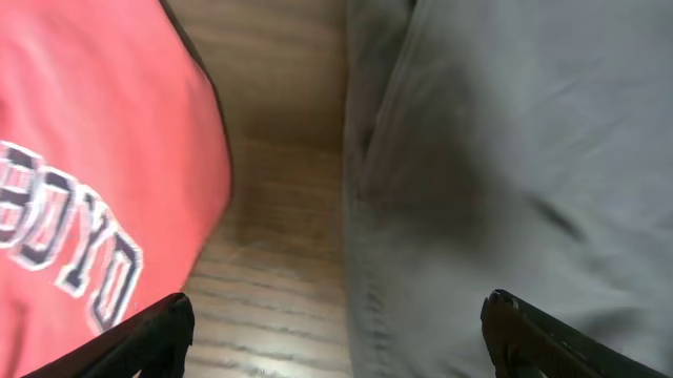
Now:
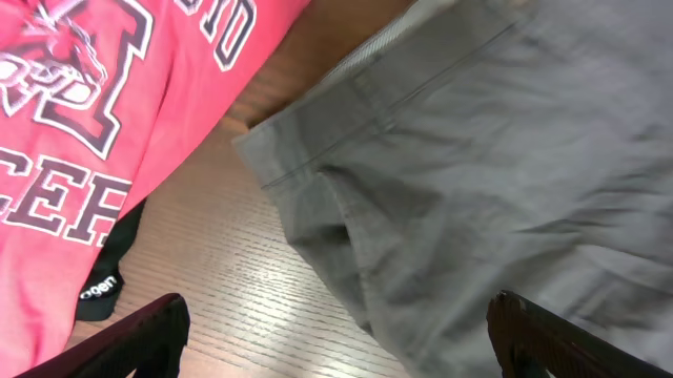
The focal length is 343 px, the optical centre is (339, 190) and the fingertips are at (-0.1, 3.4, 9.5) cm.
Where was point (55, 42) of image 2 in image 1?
out of view
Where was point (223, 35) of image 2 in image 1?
[99, 291]
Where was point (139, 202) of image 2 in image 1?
out of view
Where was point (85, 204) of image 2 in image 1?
out of view
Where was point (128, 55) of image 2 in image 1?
out of view
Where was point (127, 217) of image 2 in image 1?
out of view
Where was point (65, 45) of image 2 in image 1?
out of view
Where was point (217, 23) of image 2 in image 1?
[87, 270]
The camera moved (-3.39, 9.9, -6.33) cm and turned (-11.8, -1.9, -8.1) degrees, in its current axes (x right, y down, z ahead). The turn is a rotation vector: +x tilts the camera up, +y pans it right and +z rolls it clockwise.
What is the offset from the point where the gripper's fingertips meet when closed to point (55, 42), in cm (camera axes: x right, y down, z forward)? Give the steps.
Same point in image 1: out of view, so can't triangulate
Depth by eye ≈ 22.3 cm
Right of the camera ≈ -18.8 cm
Down from the camera ≈ -9.8 cm
From the fingertips = (right, down, depth) − fingertips = (-18.8, -9.8, 22.3) − (-0.1, 3.4, 9.5) = (-18.7, -13.2, 12.8) cm
Between the fingers? no
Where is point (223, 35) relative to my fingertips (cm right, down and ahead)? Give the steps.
Same point in image 1: (99, 291)
Lens distortion: small
Without the rotation = (99, 291) rotated by (11.8, 1.9, 8.1) degrees = (116, 185)
Parallax in y = 185 − 35 = 150 px
Pixels from centre = 185 − 190 = -5 px
Depth = (focal length × move down − pixels from centre × move ahead) ÷ parallax = (343 × 9.9 − (-5) × (-6.33)) ÷ 150 = (3395.7 − 31.65) ÷ 150 = 3364.05 ÷ 150 = 22.4 cm
Right of the camera ≈ -7.7 cm
Down from the camera ≈ -10.3 cm
From the fingertips = (right, down, depth) − fingertips = (-7.7, -10.3, 22.4) − (-0.1, 3.4, 9.5) = (-7.6, -13.7, 12.9) cm
Between the fingers? no
